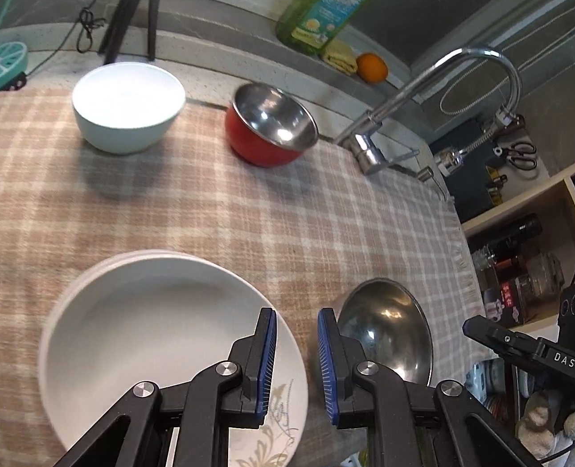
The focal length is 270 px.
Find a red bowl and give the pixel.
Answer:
(272,129)

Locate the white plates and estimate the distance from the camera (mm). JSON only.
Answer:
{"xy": [160, 350], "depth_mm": 176}

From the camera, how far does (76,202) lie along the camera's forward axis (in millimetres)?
186

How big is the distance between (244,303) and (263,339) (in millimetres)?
98

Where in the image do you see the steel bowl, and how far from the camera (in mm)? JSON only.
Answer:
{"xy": [388, 337], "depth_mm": 270}

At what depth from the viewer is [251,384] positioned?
0.072 metres

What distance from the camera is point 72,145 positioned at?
198 millimetres

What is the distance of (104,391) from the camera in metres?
0.135

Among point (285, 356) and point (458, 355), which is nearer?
point (285, 356)

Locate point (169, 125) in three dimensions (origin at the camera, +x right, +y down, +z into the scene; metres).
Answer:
(-0.106, -0.097, 0.216)

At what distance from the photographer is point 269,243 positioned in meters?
0.278

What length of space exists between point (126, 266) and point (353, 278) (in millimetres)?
254

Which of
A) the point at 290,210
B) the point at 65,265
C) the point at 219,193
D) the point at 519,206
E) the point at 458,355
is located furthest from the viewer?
the point at 519,206

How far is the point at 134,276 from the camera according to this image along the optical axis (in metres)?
0.156

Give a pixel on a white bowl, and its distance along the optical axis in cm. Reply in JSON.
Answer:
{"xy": [127, 105], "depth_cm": 18.5}

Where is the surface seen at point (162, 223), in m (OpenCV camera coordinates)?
(-0.111, -0.010, 0.226)

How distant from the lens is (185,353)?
182mm

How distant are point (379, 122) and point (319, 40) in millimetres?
179

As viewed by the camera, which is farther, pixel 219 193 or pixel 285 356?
pixel 219 193

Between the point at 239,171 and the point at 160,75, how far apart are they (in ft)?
0.454

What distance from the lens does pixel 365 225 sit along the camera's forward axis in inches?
14.82
